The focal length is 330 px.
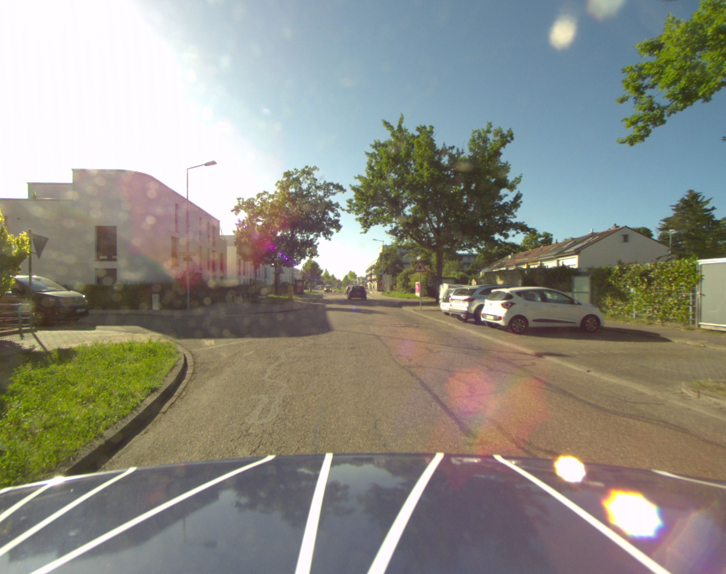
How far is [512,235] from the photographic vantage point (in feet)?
66.9

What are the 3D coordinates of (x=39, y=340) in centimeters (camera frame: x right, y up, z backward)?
(-884, -146, -800)

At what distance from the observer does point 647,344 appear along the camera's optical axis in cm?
1096

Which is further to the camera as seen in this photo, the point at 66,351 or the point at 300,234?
the point at 300,234

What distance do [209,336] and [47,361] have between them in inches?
173

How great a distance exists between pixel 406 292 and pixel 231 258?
25.2m

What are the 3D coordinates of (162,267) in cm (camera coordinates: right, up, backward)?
(-1515, 145, -2310)

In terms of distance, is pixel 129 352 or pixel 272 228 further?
pixel 272 228

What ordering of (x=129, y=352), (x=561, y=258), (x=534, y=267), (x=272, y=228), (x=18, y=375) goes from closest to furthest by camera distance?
(x=18, y=375)
(x=129, y=352)
(x=272, y=228)
(x=561, y=258)
(x=534, y=267)

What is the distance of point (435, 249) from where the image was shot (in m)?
24.1

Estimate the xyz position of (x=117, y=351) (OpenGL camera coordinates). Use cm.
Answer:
(-559, -145, -683)

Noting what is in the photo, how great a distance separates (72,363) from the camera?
19.3ft

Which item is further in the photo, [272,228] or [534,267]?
[534,267]

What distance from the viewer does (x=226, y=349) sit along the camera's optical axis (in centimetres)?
829

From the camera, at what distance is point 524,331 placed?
35.9ft

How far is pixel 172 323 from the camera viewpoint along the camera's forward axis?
12844 millimetres

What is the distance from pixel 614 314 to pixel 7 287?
833 inches

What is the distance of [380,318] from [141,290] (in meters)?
13.6

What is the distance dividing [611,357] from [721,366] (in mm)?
1987

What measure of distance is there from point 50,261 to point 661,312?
31681mm

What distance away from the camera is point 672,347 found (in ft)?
34.0

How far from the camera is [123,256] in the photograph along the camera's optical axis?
2025 cm

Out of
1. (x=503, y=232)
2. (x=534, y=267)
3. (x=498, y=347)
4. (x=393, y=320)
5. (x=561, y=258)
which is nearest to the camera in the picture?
(x=498, y=347)
